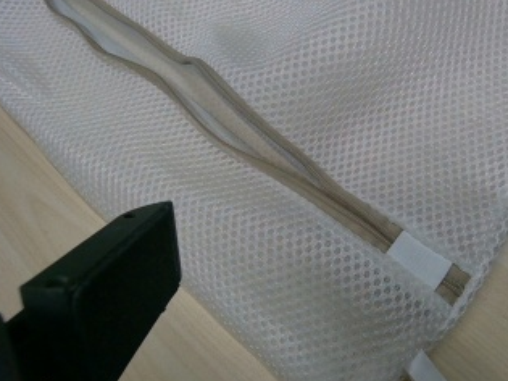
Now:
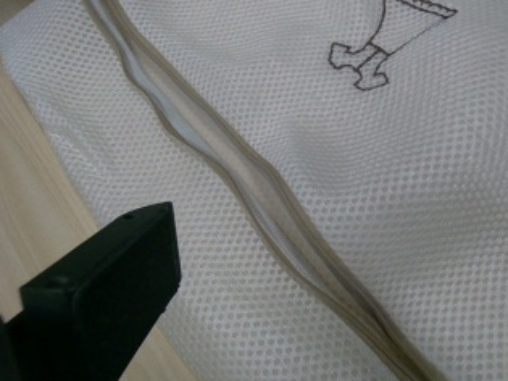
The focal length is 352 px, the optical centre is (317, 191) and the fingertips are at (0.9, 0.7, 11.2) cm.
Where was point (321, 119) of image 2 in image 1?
[243, 17]
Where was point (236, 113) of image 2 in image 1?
[161, 25]
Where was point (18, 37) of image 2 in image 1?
out of view
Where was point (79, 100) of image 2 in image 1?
[6, 37]
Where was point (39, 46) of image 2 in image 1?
out of view
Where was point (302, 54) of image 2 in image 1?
out of view
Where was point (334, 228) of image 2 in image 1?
[262, 99]
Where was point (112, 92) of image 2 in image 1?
[37, 25]
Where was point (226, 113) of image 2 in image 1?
[152, 27]
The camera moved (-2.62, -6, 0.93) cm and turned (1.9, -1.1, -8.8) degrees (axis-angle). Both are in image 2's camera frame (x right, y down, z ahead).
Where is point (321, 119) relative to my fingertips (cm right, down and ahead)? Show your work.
Same point in image 1: (243, 17)
Lens distortion: small
Without the rotation = (243, 17) rotated by (-1.9, 1.1, 8.8) degrees = (277, 23)
Shift in y = 23 - 119 = -96 px
Pixels from centre = 23 - 191 = -168 px
Depth = (focal length * move down - pixels from centre * move ahead) / shift = (352 * (-6) - (-168) * 0.93) / (-96) = (-2112 - (-156.24)) / (-96) = -1955.76 / (-96) = 20.4 cm
Right of the camera = (x - centre x) * depth / focal length = (321 - 317) * 20.4 / 352 = 0.2 cm
Down from the camera = (y - centre y) * depth / focal length = (119 - 191) * 20.4 / 352 = -4.2 cm
Offset = (right, down, depth) - fingertips = (0.2, -4.2, 20.4) - (0.9, 0.7, 11.2) = (-0.7, -4.9, 9.2) cm
If I closed now, would that point be between the fingertips? no
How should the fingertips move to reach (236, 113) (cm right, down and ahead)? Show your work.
Same point in image 1: (161, 25)
Lens distortion: small
Without the rotation = (161, 25) rotated by (-1.9, 1.1, 8.8) degrees = (197, 19)
Shift in y = 19 - 113 = -94 px
Pixels from centre = 19 - 191 = -172 px
Depth = (focal length * move down - pixels from centre * move ahead) / shift = (352 * (-6) - (-172) * 0.93) / (-94) = (-2112 - (-159.96)) / (-94) = -1952.04 / (-94) = 20.8 cm
Right of the camera = (x - centre x) * depth / focal length = (236 - 317) * 20.8 / 352 = -4.8 cm
Down from the camera = (y - centre y) * depth / focal length = (113 - 191) * 20.8 / 352 = -4.6 cm
Offset = (right, down, depth) - fingertips = (-4.8, -4.6, 20.8) - (0.9, 0.7, 11.2) = (-5.7, -5.3, 9.6) cm
If I closed now, would that point be between the fingertips? no
